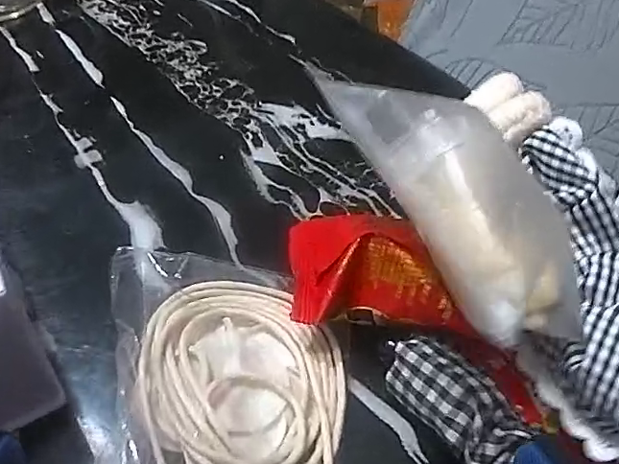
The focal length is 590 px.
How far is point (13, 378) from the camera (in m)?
0.16
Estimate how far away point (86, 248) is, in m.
0.22
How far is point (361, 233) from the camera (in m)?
0.17
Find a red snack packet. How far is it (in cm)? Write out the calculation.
Location: (352, 266)
Endpoints: (379, 322), (388, 218)
Size in pixels = √((388 - 379)² + (322 - 218)²) = 104 px
True size ≈ 3.2 cm
Distance = focal length × true size / size in pixels = 590 × 3.2 / 104 = 18.2 cm
